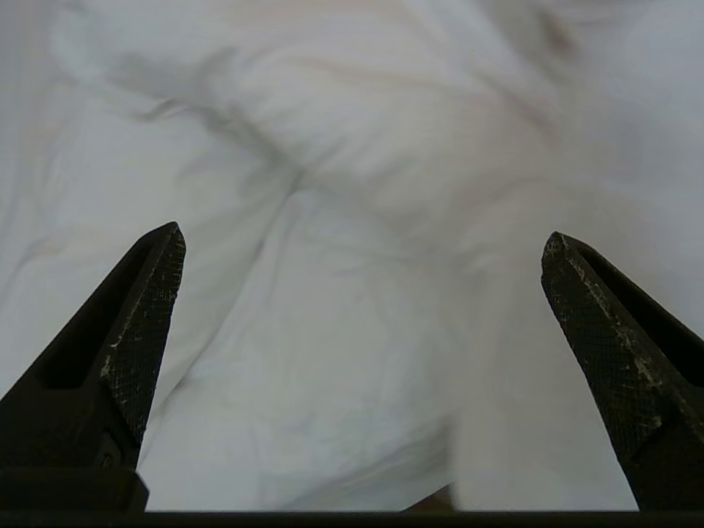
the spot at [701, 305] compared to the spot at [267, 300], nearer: spot at [701, 305]
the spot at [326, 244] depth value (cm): 51.6
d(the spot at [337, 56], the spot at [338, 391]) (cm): 31.2
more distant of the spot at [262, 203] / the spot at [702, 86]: spot at [262, 203]
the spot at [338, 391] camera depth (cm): 47.7
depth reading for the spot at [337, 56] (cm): 38.2
